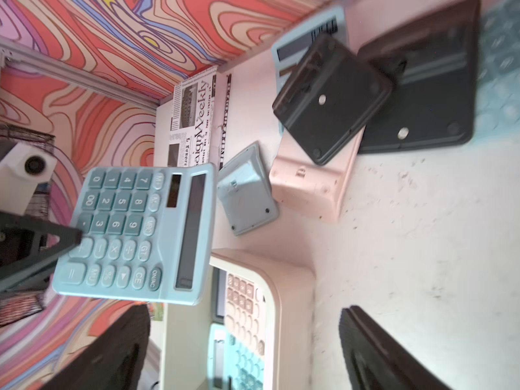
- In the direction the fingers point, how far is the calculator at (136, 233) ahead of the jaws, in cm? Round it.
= 10
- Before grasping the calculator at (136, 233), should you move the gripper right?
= No
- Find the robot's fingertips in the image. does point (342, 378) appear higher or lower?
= Lower
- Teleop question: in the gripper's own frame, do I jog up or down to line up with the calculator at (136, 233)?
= down
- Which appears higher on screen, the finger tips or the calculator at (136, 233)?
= The calculator at (136, 233)
